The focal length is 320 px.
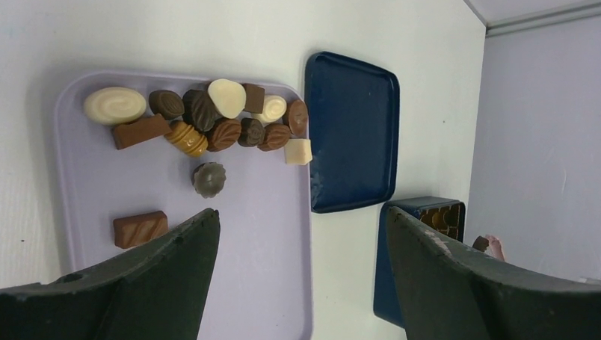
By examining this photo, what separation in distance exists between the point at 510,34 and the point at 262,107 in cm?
76.6

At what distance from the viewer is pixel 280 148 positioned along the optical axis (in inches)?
13.26

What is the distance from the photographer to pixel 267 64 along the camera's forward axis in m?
0.320

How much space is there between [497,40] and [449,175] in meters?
0.402

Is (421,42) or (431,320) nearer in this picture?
(431,320)

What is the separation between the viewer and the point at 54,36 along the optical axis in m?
0.205

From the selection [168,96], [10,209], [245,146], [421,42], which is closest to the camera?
[10,209]

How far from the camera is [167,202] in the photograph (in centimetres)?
26.0

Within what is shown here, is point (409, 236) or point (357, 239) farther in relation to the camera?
point (357, 239)

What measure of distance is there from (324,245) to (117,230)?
0.238 metres

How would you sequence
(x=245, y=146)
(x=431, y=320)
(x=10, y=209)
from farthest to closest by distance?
(x=245, y=146) > (x=10, y=209) > (x=431, y=320)

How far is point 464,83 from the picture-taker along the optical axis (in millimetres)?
666

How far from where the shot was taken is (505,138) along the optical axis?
2.506ft

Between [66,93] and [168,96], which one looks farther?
[168,96]

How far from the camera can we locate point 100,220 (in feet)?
0.749

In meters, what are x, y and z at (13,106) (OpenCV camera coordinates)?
(-0.172, -0.038, 0.194)

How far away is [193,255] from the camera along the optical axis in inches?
4.41

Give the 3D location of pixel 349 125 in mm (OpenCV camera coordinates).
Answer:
(63, -56, 413)

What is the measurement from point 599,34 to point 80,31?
90.0 cm

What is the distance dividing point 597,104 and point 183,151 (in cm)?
81.5

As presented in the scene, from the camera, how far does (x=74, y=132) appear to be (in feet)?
0.702

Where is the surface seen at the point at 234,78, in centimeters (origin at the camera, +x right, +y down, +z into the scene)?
(-6.0, -8.3, 29.5)

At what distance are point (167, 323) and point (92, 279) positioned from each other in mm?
29
